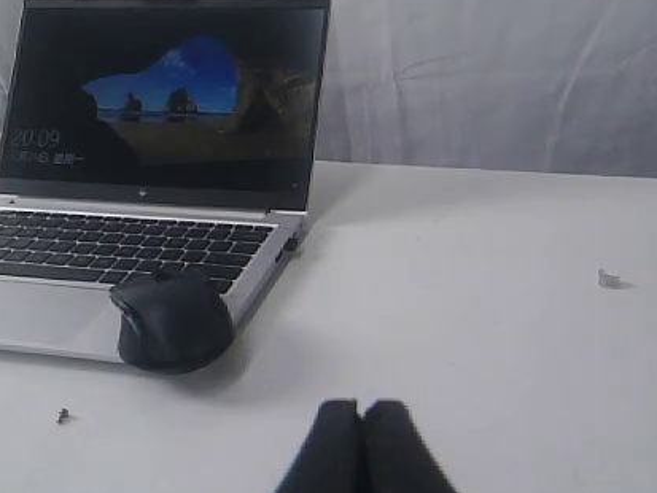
**Let me know the depth of pixel <522, 8>. Use a full sentence.**
The depth of pixel <522, 8> is 765 mm.

**How much distance separates the camera from pixel <258, 357>? Use a full sentence.**
As far as I can tell, pixel <258, 357> is 504 mm from the camera.

**what depth is pixel <616, 295> at
Use a full sentence.**
The depth of pixel <616, 295> is 541 mm.

